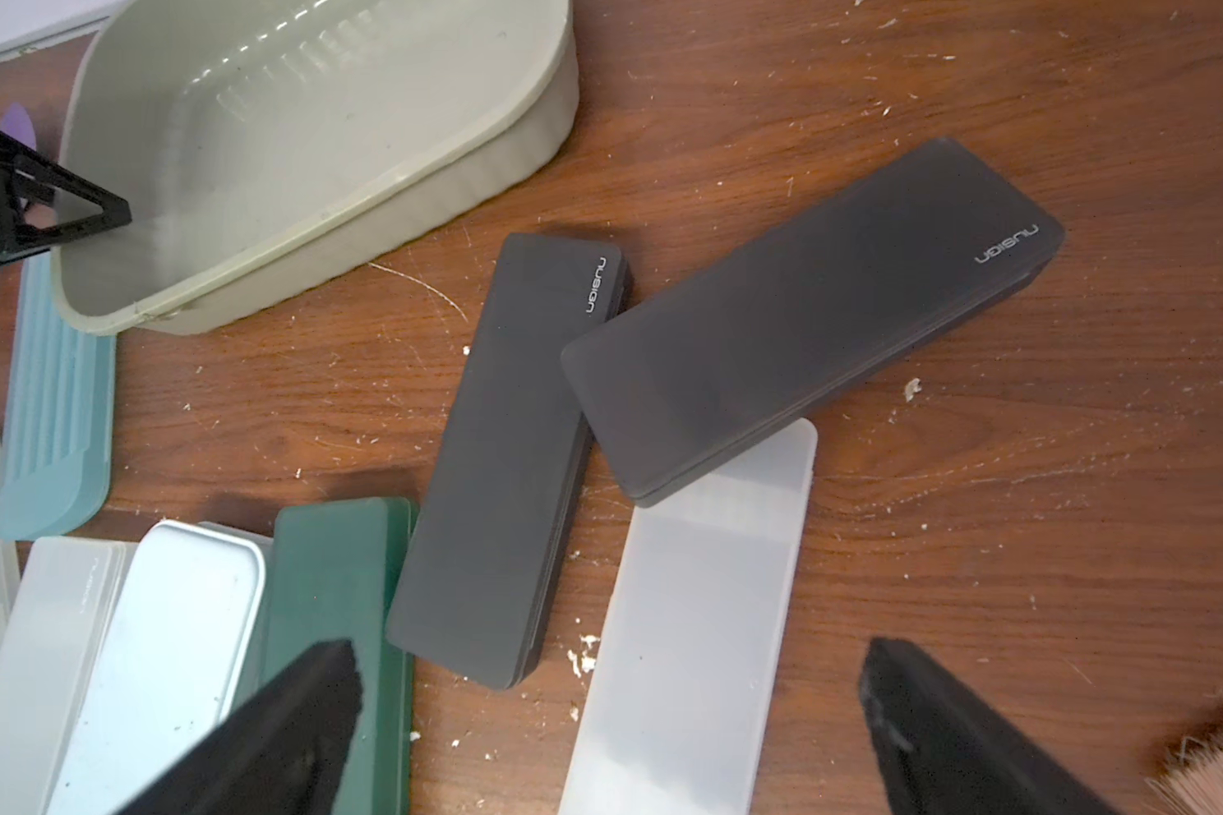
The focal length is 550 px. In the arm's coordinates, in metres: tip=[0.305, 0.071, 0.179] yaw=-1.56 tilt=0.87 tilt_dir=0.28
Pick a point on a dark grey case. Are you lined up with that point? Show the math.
Dark grey case: pixel (932, 240)
Where the gripper would land, going straight down: (685, 627)
Offset right in the picture ≈ 0.105 m
Offset up in the picture ≈ 0.134 m
Picture right, in the arm's axes = (cos(yaw), sin(yaw)) = (cos(-1.56), sin(-1.56)) = (0.011, -1.000)
Picture up, in the arm's axes = (-sin(yaw), cos(yaw)) = (1.000, 0.011)
Move = offset right × picture right + offset up × picture up = 0.105 × (0.011, -1.000) + 0.134 × (1.000, 0.011) = (0.135, -0.104) m
Goal = tip + move = (0.305, 0.071) + (0.135, -0.104) = (0.440, -0.033) m
Length of the move = √(0.135² + (-0.104)²) = 0.170 m
Lined up (within 0.02 m)? 0.170 ≥ 0.02, so no
